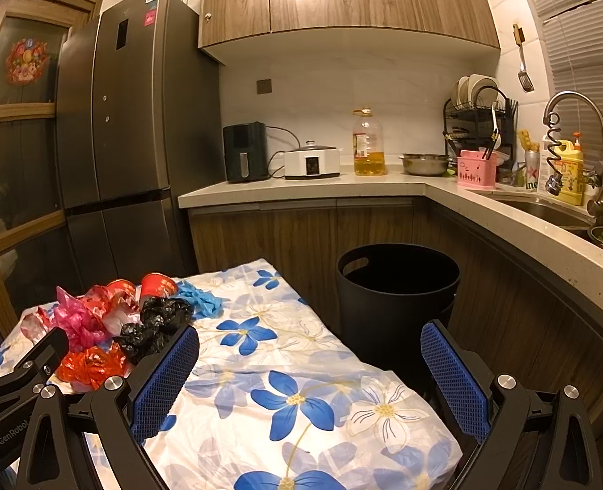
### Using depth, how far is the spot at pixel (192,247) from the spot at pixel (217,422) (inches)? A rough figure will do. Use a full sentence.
The real-world distance between the spot at pixel (192,247) and the spot at pixel (217,422) is approximately 39 in.

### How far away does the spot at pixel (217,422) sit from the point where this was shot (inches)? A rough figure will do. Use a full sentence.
From where the picture was taken, the spot at pixel (217,422) is about 10 in away.

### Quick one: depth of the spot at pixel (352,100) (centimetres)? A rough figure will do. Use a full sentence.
The distance between the lens and the spot at pixel (352,100) is 137 cm.

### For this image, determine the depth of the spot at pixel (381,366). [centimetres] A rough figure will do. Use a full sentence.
In camera coordinates, the spot at pixel (381,366) has a depth of 42 cm.

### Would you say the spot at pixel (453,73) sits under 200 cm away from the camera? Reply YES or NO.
YES

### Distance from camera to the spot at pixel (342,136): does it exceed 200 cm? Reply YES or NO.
NO

